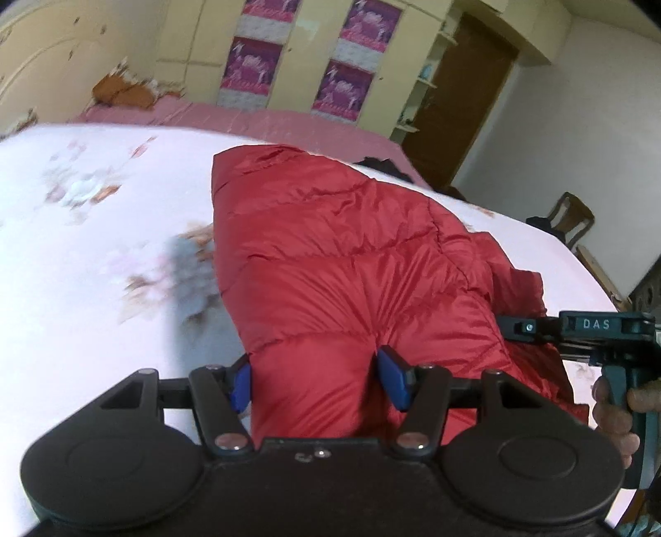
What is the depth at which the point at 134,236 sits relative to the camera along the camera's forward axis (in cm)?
24.7

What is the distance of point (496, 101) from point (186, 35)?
3207 mm

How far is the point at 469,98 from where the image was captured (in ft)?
8.553

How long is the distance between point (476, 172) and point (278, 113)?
2.530 metres

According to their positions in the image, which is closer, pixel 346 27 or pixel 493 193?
pixel 346 27

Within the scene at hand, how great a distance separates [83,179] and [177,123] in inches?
46.61

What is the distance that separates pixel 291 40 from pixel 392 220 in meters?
2.390

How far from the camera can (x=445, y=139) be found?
9.700 ft

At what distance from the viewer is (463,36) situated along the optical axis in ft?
6.822

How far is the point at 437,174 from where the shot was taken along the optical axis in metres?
3.272

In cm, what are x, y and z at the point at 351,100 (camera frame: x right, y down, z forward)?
(22.0, -145.8, 222.9)

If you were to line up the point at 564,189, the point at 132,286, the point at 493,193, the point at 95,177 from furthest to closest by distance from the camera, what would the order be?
the point at 493,193 → the point at 564,189 → the point at 95,177 → the point at 132,286

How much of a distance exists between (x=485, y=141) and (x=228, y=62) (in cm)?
286.1

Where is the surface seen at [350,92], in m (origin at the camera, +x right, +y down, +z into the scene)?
(0.207, -1.508, 2.172)

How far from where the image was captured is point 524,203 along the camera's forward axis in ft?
8.120

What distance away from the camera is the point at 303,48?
1847 millimetres

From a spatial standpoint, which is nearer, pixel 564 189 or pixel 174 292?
pixel 174 292

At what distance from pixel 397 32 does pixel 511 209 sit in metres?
2.023

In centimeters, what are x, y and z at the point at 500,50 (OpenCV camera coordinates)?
(189.9, -244.4, 217.8)

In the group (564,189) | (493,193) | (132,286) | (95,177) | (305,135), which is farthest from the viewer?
(493,193)

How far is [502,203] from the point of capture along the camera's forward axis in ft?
9.013

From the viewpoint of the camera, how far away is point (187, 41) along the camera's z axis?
1.591m

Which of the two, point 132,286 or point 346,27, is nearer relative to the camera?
point 132,286
